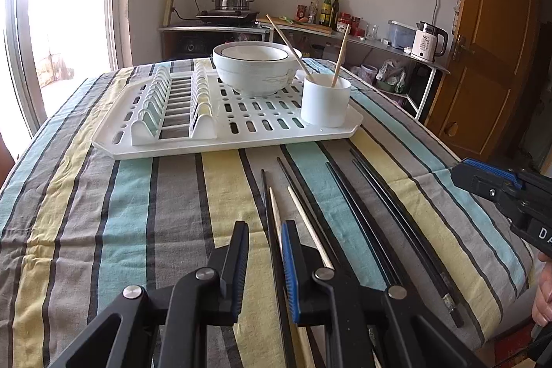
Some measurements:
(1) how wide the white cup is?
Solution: 6.4 cm
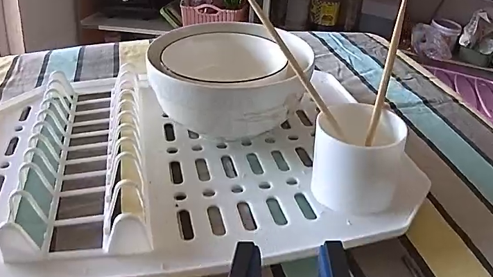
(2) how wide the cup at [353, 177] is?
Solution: 6.4 cm
